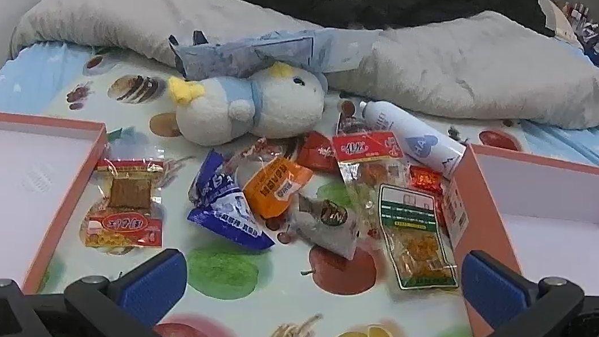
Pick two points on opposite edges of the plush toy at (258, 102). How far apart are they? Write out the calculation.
True span ≈ 22.7 cm
Endpoints: (176, 114), (324, 94)
Span in the image = √((324 − 176)² + (114 − 94)²) = 149 px
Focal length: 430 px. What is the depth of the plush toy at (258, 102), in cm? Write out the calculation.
Distance = focal length × true span ÷ span in the image = 430 × 22.7 ÷ 149 = 65.5 cm
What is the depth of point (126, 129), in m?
0.610
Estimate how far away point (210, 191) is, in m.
0.496
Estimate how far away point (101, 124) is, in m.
0.552
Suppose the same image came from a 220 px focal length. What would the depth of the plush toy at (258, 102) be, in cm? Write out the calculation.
Distance = focal length × true span ÷ span in the image = 220 × 22.7 ÷ 149 = 33.5 cm
